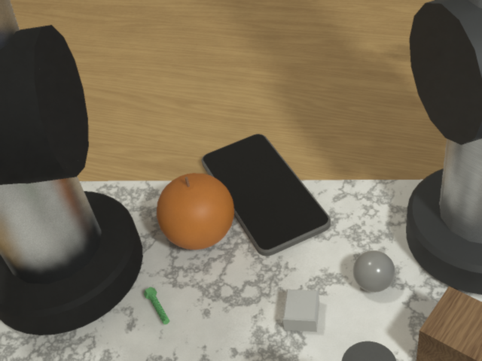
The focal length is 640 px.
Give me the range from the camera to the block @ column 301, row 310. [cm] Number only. 50.6
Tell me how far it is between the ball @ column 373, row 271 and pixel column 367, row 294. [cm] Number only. 3.1
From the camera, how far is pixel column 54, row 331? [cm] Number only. 53.5
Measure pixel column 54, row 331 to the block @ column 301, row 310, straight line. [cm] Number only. 20.7
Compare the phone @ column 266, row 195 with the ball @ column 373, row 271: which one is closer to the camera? ball
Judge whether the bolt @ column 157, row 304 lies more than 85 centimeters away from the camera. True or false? false
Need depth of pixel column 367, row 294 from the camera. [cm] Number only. 52.9
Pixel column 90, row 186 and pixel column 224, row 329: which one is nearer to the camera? pixel column 224, row 329
